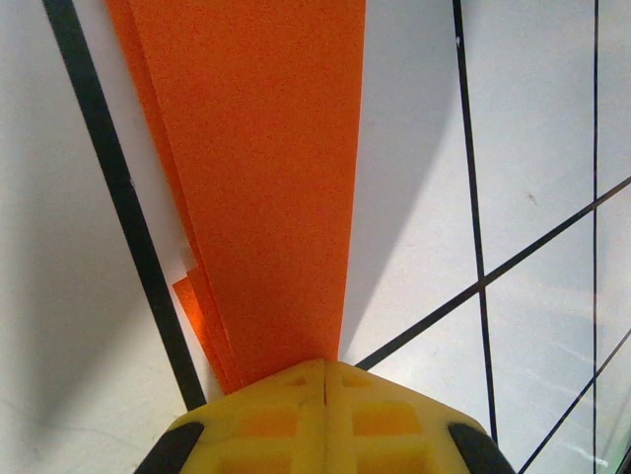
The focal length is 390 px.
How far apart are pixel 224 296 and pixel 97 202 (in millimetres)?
27

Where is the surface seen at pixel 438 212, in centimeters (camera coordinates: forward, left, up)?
(11.6, -3.7, 0.8)

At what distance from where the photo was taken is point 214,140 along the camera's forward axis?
0.222ft

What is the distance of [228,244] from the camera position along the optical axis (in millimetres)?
72

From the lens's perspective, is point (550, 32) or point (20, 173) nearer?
point (20, 173)

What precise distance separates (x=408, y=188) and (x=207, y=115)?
2.38 inches

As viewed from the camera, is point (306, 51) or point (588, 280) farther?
point (588, 280)

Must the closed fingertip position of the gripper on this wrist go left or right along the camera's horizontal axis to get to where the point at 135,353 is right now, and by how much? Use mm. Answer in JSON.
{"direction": "left", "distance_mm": 34}

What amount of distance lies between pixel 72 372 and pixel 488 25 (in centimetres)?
14.1

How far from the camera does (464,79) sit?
0.382ft

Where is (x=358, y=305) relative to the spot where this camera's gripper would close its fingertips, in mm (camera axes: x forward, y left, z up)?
(7, -10, 17)

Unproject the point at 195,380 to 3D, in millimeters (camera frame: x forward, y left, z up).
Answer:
(77, 24, -28)

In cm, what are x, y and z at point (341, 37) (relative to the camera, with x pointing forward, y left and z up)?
(8.1, -0.6, 4.2)

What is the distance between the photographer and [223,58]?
66 mm

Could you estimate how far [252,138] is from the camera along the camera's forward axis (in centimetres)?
7.2

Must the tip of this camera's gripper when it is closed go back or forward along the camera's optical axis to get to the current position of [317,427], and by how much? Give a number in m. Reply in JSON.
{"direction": "back", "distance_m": 0.030}

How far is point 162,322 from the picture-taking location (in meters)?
0.072

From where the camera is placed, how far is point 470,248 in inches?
5.06

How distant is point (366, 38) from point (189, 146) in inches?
2.11

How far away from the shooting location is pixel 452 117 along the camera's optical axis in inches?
4.51

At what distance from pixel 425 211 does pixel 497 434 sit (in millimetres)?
106

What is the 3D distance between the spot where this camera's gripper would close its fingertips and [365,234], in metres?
0.038

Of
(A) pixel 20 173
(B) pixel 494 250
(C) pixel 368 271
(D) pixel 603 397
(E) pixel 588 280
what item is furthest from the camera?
(D) pixel 603 397

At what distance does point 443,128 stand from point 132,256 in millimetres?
90

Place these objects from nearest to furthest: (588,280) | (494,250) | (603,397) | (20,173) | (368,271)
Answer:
(20,173)
(368,271)
(494,250)
(588,280)
(603,397)

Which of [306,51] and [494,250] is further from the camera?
[494,250]

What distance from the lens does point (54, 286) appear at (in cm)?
6.2
